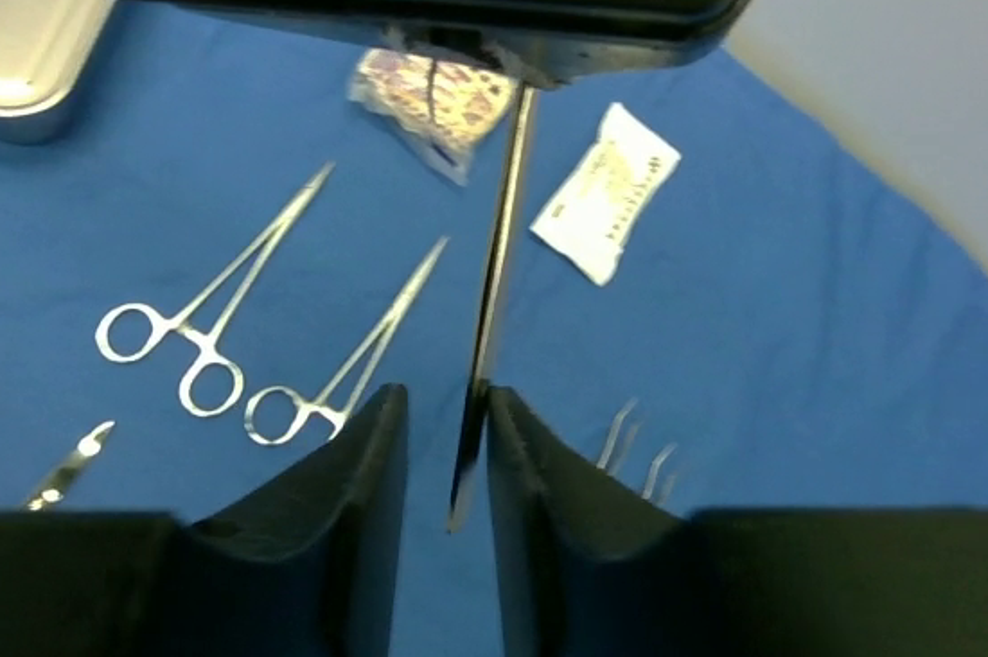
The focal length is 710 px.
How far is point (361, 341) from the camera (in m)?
0.391
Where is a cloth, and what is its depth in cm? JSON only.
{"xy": [823, 356], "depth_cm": 48.4}
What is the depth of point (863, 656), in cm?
2.9
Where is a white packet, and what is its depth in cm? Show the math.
Position in the image: (584, 223)
Endpoints: (573, 171), (638, 214)
Size in the image = √((638 - 573)² + (214 - 171)²) = 78 px
Actual size ≈ 5.2 cm
Depth = focal length × actual size / size in the image = 710 × 5.2 / 78 = 47.3 cm
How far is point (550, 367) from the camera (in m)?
0.420
